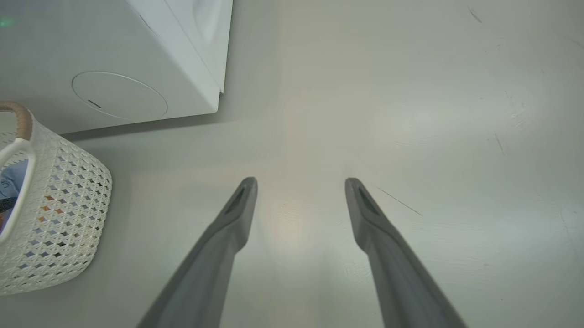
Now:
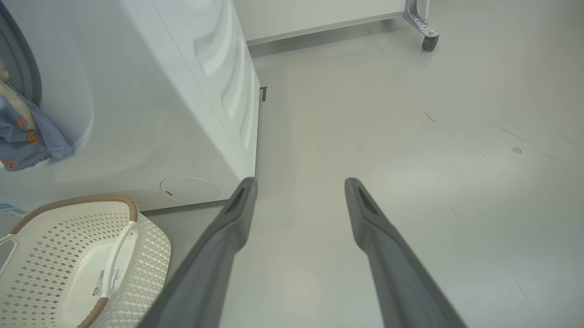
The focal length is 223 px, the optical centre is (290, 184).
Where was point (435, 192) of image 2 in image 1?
[475, 118]
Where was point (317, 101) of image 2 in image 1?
out of view
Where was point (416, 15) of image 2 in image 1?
out of view
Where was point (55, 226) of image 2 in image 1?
out of view
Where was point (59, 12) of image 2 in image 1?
out of view
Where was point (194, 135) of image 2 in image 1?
out of view
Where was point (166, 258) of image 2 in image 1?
[104, 191]
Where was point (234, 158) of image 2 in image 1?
[179, 42]
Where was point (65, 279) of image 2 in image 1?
out of view
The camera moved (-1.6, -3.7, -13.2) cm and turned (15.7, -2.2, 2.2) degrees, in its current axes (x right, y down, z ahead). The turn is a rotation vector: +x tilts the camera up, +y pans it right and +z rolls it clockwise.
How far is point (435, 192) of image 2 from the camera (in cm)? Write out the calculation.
Match in image 1: (475, 118)
Lens distortion: too large to triangulate
Depth ≈ 45.7 cm
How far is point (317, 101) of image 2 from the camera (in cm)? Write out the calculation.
Match in image 1: out of view, so can't triangulate
Depth ≈ 73.0 cm
